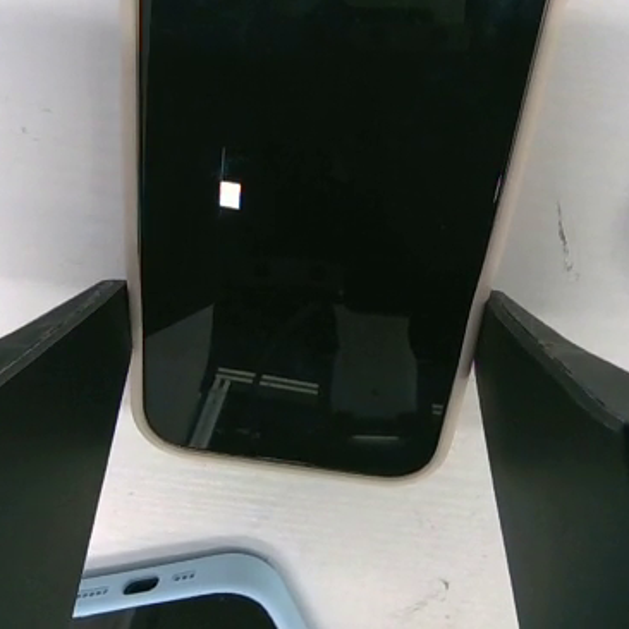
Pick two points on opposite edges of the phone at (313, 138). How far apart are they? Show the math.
Real size ≈ 6.8 cm
Endpoints: (139, 136), (512, 141)
Size in the image = √((512 − 139)² + (141 − 136)²) = 373 px
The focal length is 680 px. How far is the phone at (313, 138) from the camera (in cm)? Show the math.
Distance = focal length × real size / size in the image = 680 × 6.8 / 373 = 12.4 cm
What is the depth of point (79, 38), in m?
0.131
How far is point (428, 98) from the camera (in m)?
0.118
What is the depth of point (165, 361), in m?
0.149
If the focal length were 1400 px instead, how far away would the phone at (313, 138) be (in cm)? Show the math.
Distance = focal length × real size / size in the image = 1400 × 6.8 / 373 = 25.5 cm
